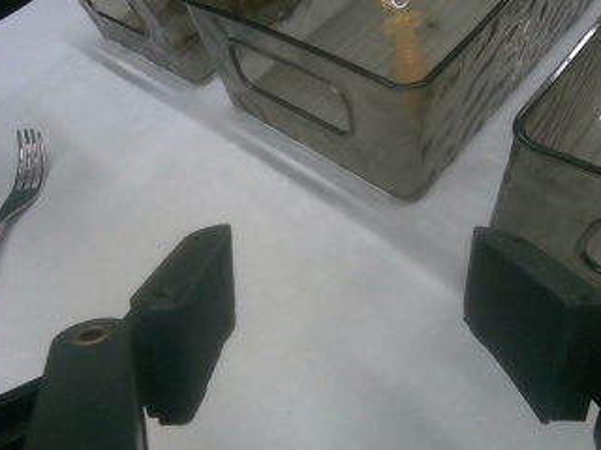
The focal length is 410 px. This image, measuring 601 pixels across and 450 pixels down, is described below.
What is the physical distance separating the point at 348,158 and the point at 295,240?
0.052m

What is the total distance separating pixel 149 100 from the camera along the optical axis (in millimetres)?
304

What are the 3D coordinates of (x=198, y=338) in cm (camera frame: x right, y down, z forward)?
(-1.9, 2.1, 7.5)

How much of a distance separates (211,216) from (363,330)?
10.8cm

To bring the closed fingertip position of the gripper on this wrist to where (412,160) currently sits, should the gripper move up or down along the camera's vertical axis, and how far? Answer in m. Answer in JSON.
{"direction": "up", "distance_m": 0.036}

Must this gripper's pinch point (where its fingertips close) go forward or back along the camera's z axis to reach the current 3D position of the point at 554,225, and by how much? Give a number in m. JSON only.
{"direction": "forward", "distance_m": 0.029}

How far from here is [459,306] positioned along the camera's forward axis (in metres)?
0.177

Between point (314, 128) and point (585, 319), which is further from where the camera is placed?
point (314, 128)

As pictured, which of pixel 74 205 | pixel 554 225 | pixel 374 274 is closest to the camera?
pixel 554 225

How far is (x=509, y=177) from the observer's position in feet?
0.459

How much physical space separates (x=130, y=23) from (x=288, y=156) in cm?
19.3

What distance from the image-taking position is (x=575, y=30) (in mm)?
246

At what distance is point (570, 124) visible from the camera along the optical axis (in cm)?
20.7

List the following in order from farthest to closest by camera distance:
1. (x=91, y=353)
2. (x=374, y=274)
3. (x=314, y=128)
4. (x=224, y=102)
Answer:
1. (x=224, y=102)
2. (x=314, y=128)
3. (x=374, y=274)
4. (x=91, y=353)

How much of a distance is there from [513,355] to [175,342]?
0.065 m

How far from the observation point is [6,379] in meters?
0.207

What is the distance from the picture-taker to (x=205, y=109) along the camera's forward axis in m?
0.284

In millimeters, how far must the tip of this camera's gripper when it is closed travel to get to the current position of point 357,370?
83

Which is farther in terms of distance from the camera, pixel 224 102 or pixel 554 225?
pixel 224 102

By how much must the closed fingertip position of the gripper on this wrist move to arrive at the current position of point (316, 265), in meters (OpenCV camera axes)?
(-0.004, 0.013, 0.091)

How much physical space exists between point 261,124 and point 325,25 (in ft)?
0.334

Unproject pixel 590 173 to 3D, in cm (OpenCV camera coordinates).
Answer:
(8.3, -1.5, 11.4)

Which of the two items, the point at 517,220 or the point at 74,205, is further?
the point at 74,205

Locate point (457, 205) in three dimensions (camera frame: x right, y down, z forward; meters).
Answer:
(0.079, -0.010, 0.203)

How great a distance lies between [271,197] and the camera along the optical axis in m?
0.231

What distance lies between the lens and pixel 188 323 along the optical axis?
0.229 ft

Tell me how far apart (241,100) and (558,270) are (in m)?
0.224
